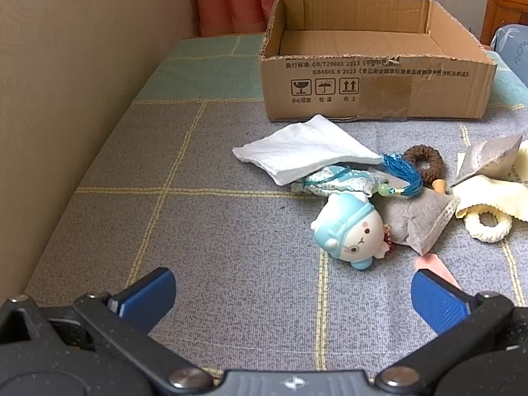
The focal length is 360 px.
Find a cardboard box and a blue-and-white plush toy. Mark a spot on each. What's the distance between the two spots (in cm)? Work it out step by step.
Cardboard box: at (372, 58), depth ≈ 33.0 cm
Blue-and-white plush toy: at (347, 229), depth ≈ 23.5 cm
Offset in the image plane ≈ 15.7 cm
Depth offset = 33.0 - 23.5 = 9.5 cm
Total distance = √(offset in the image plane² + depth offset²) = √(15.7² + 9.5²) = 18.4 cm
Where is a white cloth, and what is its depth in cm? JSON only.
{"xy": [296, 150], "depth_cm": 31.2}
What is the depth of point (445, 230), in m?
0.277
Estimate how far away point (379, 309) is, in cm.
23.2
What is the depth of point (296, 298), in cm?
24.3
